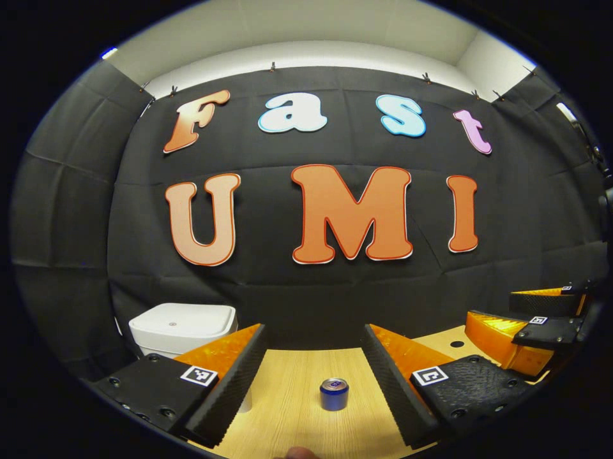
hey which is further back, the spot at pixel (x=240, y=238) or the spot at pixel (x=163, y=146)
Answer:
The spot at pixel (x=163, y=146)
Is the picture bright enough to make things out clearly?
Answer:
Yes, it's well lit and clear.
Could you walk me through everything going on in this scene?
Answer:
A fisheye view looks over a light wooden table with a small dark blue can on it, framed by black and orange gripper fingers carrying square markers. Behind the table hangs a black cloth with big colourful letters spelling "Fast UMI". A white bin-like container stands on the left, and more black and orange gripper parts are visible on the right.
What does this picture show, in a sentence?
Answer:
It shows black and orange gripper fingers on either side of a small blue can on a wooden table, in front of a black cloth with large letters on it.
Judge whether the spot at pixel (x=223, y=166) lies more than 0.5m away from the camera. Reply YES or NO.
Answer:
YES
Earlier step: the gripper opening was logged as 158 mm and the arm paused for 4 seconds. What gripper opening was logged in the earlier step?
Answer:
158 mm
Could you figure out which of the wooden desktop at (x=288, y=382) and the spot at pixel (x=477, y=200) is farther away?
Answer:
The spot at pixel (x=477, y=200)
